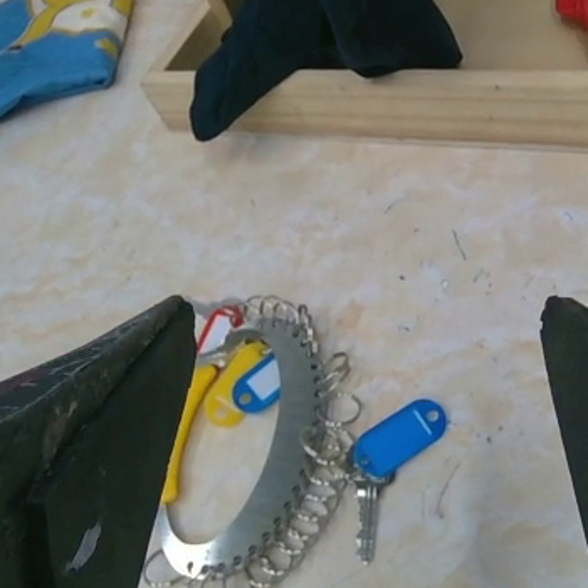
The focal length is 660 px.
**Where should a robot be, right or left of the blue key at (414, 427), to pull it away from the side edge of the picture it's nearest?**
Left

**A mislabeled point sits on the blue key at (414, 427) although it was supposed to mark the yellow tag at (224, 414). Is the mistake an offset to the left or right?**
Right

